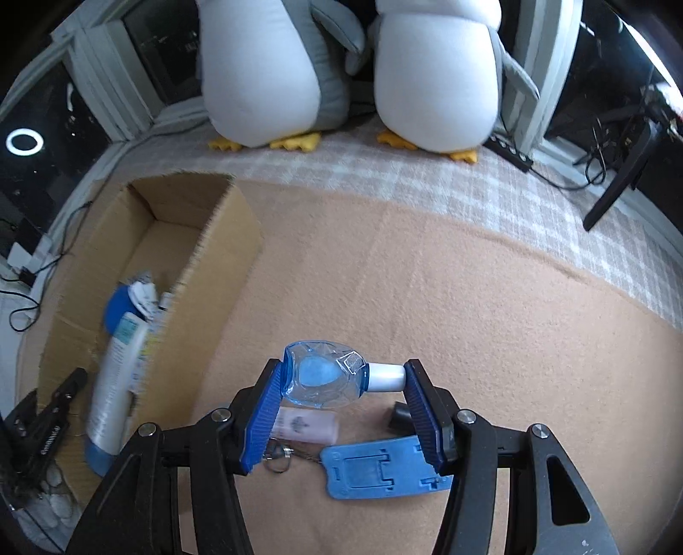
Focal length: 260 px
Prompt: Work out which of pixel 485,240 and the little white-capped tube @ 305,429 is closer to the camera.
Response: The little white-capped tube @ 305,429

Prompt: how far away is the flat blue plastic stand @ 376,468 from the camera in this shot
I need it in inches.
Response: 4.9 inches

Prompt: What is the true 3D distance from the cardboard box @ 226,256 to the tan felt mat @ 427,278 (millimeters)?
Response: 135 millimeters

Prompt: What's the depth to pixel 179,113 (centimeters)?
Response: 35.5 centimeters

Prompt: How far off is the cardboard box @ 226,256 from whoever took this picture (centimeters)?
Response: 15.4 centimeters

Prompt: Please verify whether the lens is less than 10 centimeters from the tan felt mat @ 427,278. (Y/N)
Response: N

